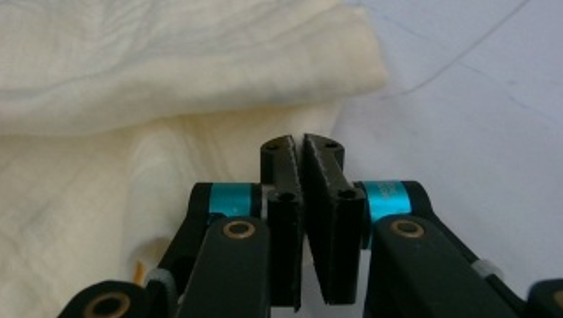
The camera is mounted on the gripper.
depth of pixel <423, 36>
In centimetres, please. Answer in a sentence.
The camera is 13.7 cm from pixel <423, 36>.
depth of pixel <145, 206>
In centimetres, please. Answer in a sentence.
The camera is 9.9 cm from pixel <145, 206>.
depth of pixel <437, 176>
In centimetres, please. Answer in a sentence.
The camera is 11.5 cm from pixel <437, 176>.
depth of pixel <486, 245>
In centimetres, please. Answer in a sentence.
The camera is 10.6 cm from pixel <486, 245>.
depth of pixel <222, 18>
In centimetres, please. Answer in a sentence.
The camera is 13.8 cm from pixel <222, 18>.
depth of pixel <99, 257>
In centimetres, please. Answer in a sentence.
The camera is 10.4 cm from pixel <99, 257>.
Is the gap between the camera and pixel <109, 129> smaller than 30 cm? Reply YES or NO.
YES
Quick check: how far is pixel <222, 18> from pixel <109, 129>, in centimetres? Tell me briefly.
Around 5.7 cm, point to point.
